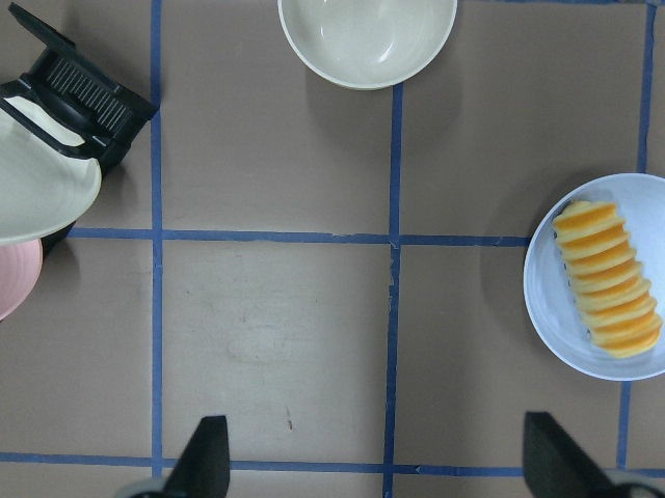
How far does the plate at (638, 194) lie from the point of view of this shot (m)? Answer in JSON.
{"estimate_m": 0.47}
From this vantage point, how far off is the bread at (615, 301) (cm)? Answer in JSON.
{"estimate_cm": 45}
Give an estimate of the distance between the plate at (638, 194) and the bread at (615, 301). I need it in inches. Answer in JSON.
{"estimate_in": 4}
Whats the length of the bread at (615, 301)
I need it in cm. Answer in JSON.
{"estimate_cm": 16}
